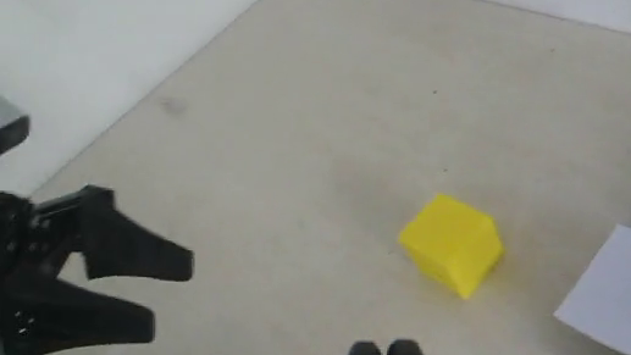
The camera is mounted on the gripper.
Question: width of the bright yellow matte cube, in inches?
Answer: ~3 inches

